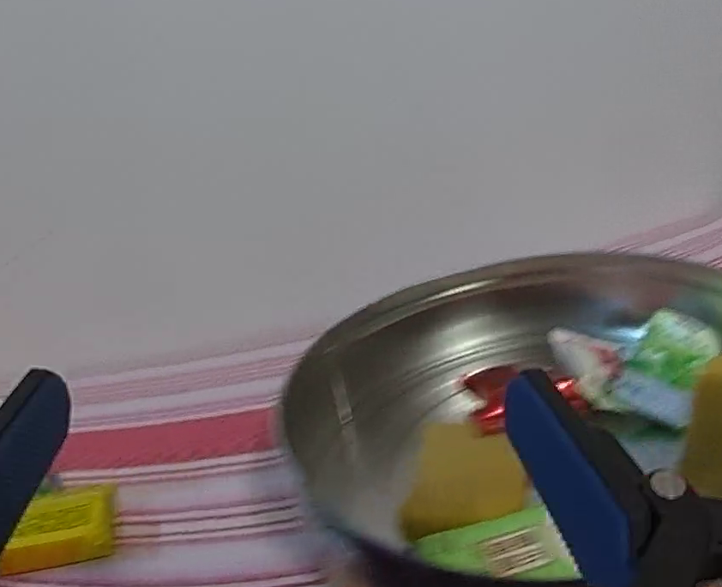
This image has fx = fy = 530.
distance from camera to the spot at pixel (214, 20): 0.382 m
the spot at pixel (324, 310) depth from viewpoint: 0.493 m
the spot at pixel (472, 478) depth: 0.225 m
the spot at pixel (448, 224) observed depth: 0.492 m
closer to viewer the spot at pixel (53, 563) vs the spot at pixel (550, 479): the spot at pixel (550, 479)
